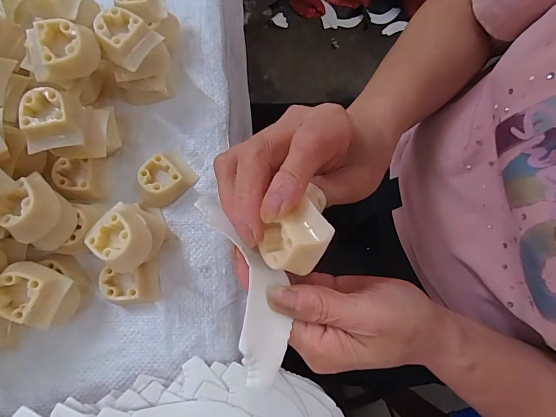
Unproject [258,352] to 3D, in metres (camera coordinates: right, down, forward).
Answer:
(-0.010, 0.071, 0.170)

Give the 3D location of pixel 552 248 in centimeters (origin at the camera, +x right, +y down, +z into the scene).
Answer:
(15.8, 2.3, 20.0)

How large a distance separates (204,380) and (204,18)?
0.314 meters

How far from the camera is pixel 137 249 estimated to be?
0.786 ft

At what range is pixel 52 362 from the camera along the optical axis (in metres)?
0.263

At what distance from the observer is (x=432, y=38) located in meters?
0.272

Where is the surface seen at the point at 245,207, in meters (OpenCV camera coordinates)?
(-0.017, 0.000, 0.175)

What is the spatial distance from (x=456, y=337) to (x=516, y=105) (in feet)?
0.488

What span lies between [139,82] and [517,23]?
288 mm

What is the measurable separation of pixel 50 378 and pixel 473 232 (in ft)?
1.108

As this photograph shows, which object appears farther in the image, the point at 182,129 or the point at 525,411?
the point at 182,129

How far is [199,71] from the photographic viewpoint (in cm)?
31.5

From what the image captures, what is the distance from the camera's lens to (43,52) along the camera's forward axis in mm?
237

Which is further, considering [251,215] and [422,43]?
[422,43]

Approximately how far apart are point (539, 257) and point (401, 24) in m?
1.187

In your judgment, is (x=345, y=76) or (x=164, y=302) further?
(x=345, y=76)

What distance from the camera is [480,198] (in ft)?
0.849

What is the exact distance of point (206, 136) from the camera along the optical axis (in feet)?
0.999

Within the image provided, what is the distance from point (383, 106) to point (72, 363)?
297mm

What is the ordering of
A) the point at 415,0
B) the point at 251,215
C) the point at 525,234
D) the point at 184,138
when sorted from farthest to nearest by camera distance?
the point at 415,0 → the point at 184,138 → the point at 525,234 → the point at 251,215

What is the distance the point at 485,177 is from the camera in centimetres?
25.7

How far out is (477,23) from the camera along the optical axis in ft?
0.892

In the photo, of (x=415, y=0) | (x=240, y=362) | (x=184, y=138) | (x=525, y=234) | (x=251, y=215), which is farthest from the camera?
(x=415, y=0)
